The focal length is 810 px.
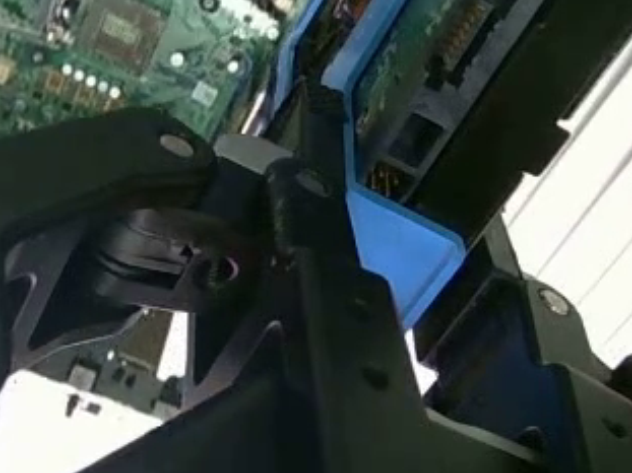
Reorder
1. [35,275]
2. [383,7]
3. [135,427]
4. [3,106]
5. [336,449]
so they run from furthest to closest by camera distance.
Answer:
[3,106] → [135,427] → [383,7] → [35,275] → [336,449]

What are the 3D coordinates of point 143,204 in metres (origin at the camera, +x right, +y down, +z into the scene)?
(-0.022, -0.004, 0.104)

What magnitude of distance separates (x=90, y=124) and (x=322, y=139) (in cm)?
4.1

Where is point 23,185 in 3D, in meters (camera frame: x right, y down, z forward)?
(-0.033, -0.006, 0.091)

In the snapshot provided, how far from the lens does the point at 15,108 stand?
0.485 m

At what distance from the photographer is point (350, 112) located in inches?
5.90

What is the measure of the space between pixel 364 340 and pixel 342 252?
19 millimetres

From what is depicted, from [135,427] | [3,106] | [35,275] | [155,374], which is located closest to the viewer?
[35,275]

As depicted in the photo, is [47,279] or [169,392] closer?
[47,279]

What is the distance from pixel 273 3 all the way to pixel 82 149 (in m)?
0.351

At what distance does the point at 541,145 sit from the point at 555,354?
0.111 feet

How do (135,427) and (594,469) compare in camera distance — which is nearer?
(594,469)

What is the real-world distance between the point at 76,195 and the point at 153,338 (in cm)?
38.5

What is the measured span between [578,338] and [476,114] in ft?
0.124

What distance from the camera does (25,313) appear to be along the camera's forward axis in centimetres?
9.7

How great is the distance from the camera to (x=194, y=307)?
11.3cm

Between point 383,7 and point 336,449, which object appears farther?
point 383,7

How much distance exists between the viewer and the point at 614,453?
0.091 metres

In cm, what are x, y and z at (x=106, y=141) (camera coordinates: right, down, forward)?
(-2.7, -1.2, 10.5)

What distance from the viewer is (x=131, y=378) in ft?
1.419

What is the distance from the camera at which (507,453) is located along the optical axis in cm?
9.5

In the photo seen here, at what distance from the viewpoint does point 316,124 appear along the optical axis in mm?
139

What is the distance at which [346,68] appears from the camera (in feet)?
0.522
